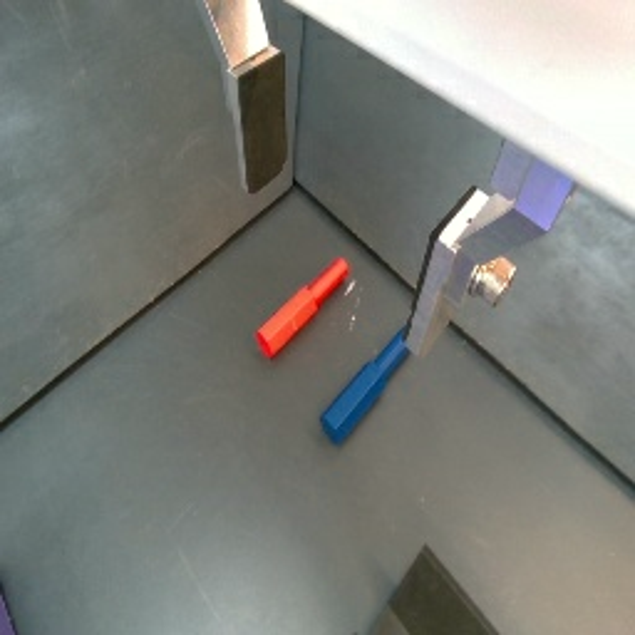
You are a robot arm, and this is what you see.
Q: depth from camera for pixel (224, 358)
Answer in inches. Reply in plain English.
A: The z-distance from the camera to pixel (224, 358) is 13.3 in.
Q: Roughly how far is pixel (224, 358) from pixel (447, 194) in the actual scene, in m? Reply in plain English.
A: Taking depth into account, pixel (224, 358) and pixel (447, 194) are 0.228 m apart.
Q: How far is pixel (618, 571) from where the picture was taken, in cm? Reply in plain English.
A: In this image, the depth of pixel (618, 571) is roughly 26.2 cm.
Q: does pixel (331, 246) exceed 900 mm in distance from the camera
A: no
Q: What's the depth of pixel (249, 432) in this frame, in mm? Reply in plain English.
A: The estimated depth of pixel (249, 432) from the camera is 307 mm.
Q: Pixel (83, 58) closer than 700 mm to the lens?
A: yes
